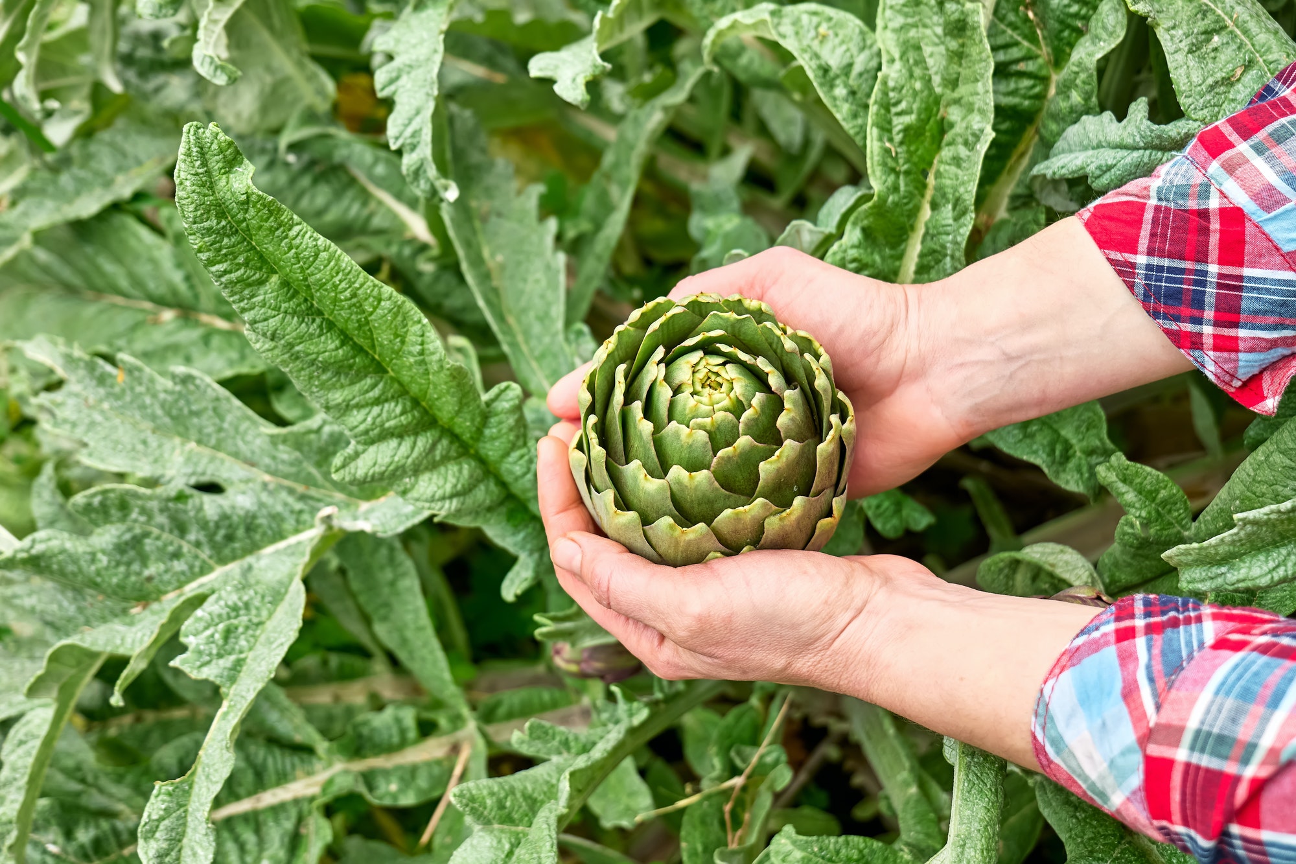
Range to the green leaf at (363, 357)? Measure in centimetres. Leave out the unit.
57.8
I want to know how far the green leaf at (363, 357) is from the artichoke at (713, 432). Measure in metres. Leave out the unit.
0.153
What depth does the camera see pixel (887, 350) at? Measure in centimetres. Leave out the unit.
60.7
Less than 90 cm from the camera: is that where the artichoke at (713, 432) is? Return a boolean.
True
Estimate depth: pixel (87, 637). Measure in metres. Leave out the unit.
0.634
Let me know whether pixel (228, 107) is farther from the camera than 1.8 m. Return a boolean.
False
